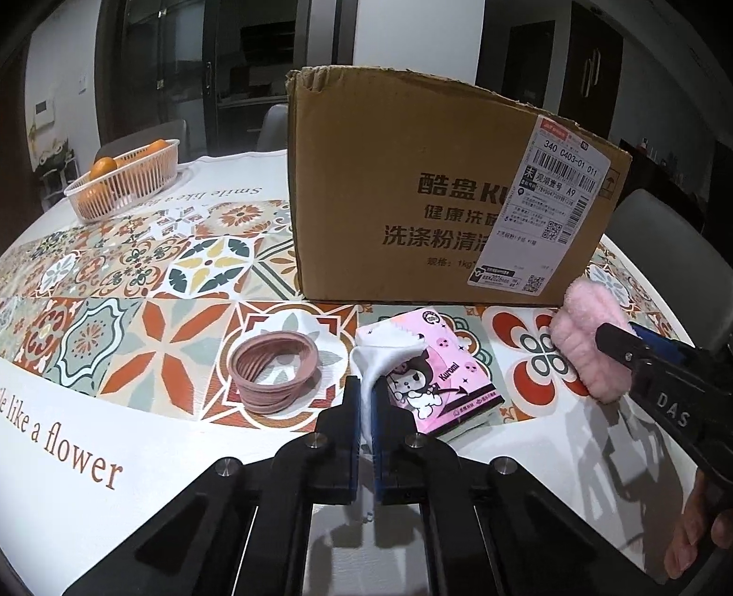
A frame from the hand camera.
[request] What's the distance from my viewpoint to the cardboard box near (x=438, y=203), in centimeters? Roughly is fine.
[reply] It's roughly 15 cm from the lens.
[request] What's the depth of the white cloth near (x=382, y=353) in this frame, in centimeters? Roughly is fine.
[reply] Approximately 12 cm.
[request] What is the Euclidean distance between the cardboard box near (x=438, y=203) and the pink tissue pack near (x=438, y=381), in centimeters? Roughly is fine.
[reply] ~9 cm
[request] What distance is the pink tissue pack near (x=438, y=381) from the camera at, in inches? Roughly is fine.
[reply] Around 5 in.
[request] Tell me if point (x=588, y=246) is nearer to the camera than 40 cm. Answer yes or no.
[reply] Yes.
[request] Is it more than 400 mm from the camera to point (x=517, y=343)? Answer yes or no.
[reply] No.
